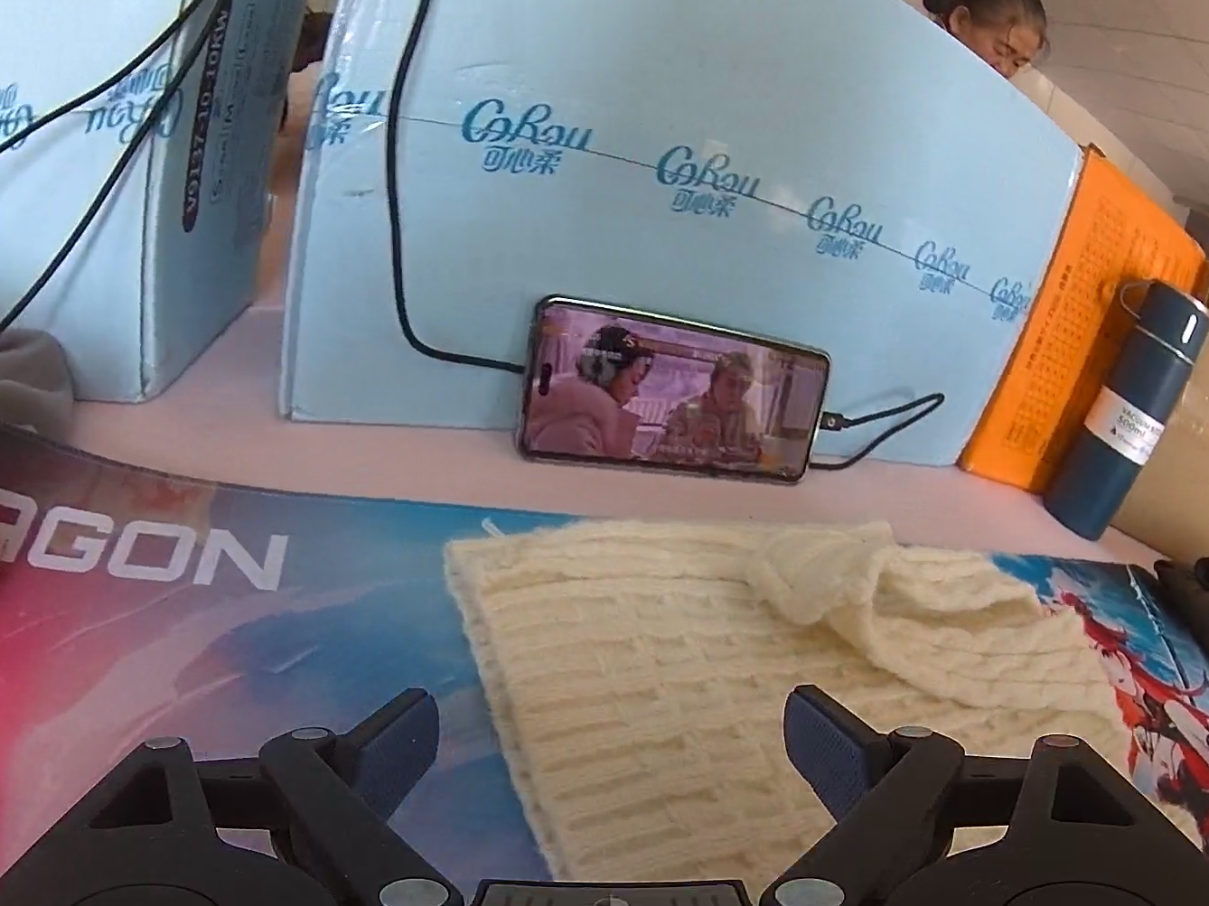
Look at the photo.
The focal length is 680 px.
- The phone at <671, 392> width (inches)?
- Approx. 2.9in
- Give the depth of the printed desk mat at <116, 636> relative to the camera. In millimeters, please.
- Approx. 155mm
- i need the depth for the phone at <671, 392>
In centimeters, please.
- Approx. 32.0cm
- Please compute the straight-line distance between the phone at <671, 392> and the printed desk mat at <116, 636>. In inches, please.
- Approx. 10.1in
